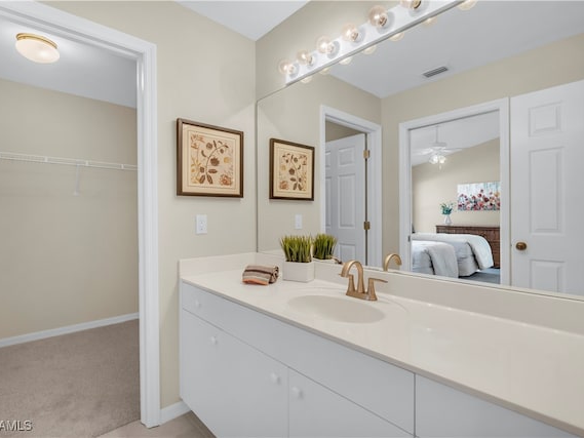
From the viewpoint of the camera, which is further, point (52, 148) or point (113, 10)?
point (52, 148)

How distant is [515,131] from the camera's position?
3.48 ft

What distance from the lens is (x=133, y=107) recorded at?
3.41 m

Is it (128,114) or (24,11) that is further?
(128,114)

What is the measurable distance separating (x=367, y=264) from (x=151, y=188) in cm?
120

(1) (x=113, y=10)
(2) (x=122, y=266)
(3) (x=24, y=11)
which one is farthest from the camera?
(2) (x=122, y=266)

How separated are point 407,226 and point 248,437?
3.56ft

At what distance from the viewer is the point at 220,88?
1.99m

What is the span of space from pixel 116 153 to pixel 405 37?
3.07 meters

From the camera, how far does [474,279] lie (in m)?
1.17

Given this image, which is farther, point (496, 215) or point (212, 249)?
point (212, 249)

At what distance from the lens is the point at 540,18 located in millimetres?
1026

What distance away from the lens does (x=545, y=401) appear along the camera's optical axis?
584 mm

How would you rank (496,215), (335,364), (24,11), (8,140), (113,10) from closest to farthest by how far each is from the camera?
(335,364) → (496,215) → (24,11) → (113,10) → (8,140)

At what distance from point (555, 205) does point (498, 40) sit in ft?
1.99

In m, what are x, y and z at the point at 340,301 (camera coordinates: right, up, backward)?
(0.21, -0.35, -1.37)

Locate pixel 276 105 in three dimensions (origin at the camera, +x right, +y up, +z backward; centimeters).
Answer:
(-10, 73, -202)

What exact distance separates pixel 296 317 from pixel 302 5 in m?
1.75

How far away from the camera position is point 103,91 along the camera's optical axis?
3.03m

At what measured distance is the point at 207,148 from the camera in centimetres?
189

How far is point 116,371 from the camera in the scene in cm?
230

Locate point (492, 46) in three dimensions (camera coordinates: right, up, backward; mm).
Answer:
(708, 610, -1127)

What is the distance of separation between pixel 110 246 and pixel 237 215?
79.4 inches
